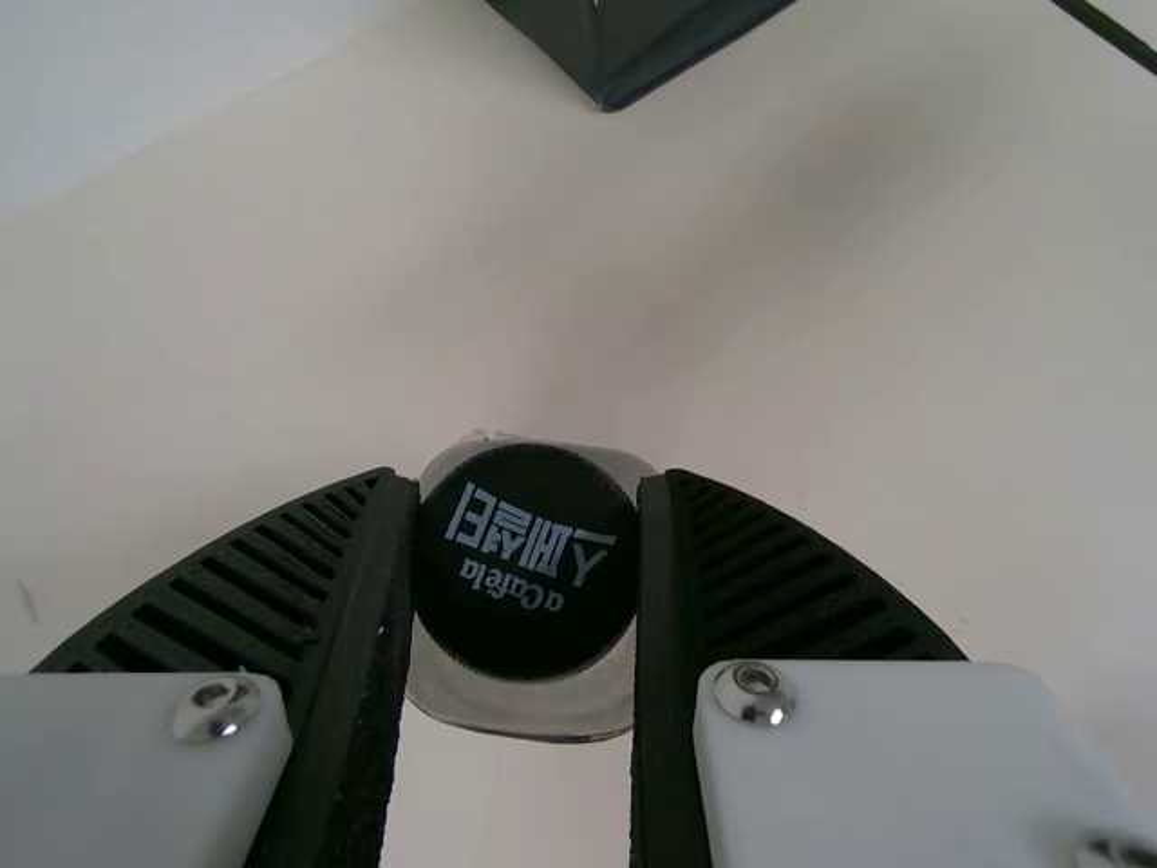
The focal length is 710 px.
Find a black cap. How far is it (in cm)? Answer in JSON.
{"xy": [525, 543], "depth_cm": 11.2}
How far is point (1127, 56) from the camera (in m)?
0.426
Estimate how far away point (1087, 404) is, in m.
0.342
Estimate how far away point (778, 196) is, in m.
0.380
